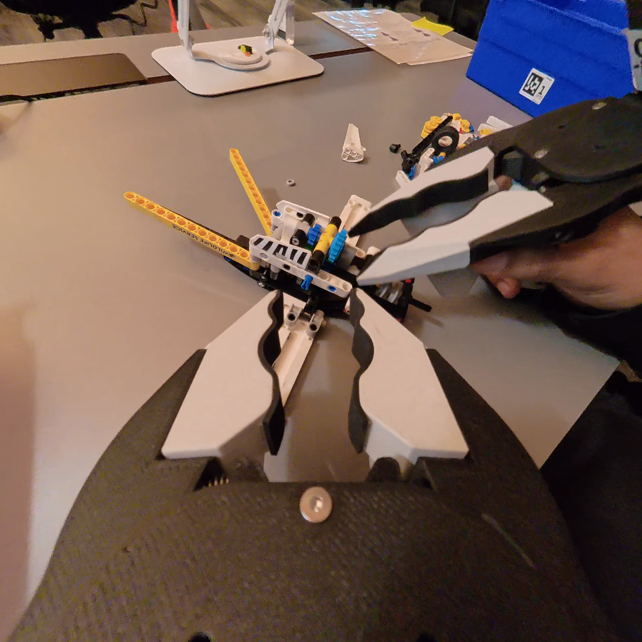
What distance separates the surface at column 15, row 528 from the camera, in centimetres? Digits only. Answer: 12.8
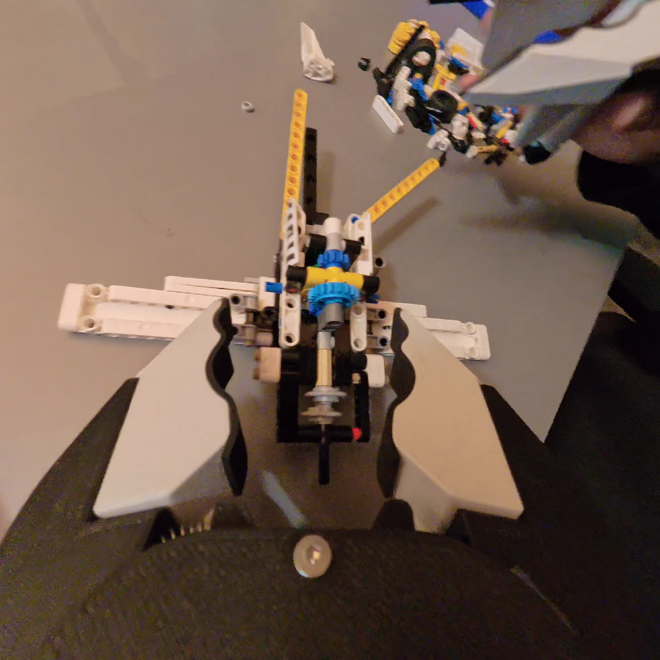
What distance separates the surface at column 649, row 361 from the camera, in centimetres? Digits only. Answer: 22.2
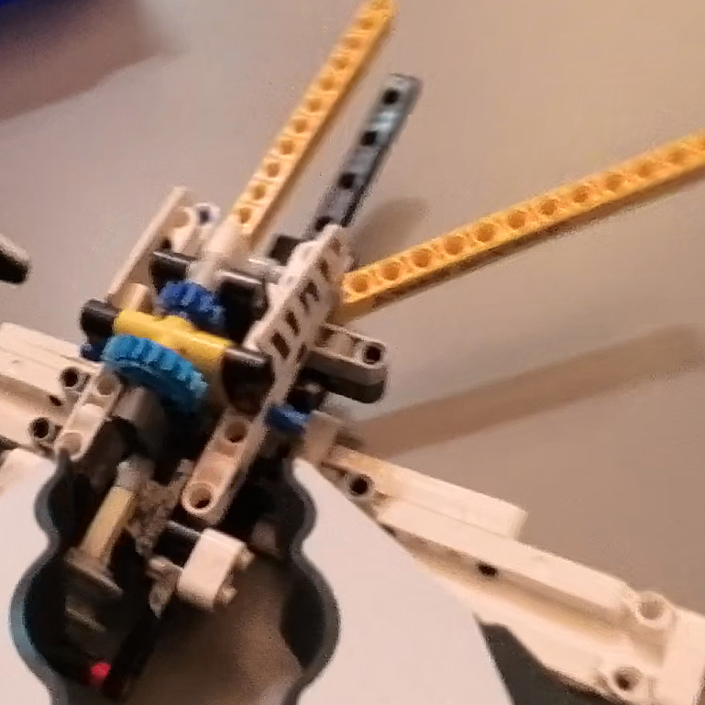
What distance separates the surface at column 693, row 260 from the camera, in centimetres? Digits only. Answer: 25.0
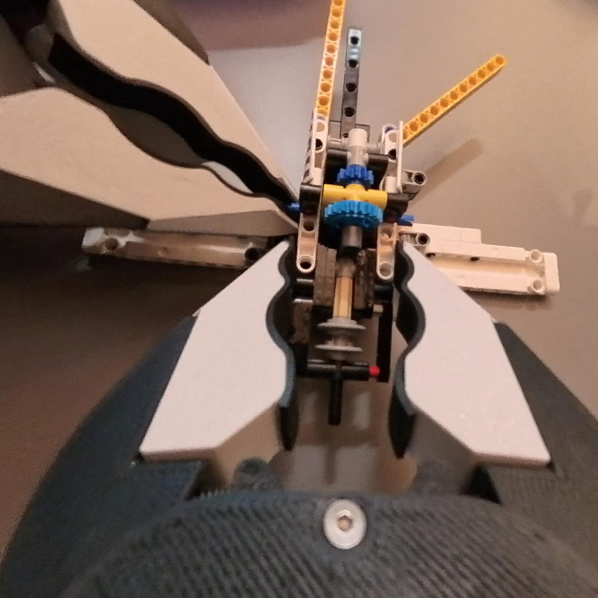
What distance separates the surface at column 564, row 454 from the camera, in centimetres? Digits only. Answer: 5.9
